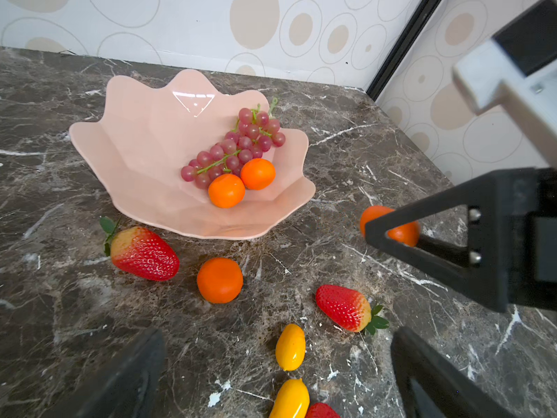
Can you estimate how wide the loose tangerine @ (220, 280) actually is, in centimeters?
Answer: 4.2
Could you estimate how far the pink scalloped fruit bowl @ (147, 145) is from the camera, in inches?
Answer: 11.3
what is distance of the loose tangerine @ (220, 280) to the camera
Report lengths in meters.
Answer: 0.212
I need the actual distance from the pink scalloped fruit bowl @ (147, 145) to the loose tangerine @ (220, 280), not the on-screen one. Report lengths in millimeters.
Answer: 187
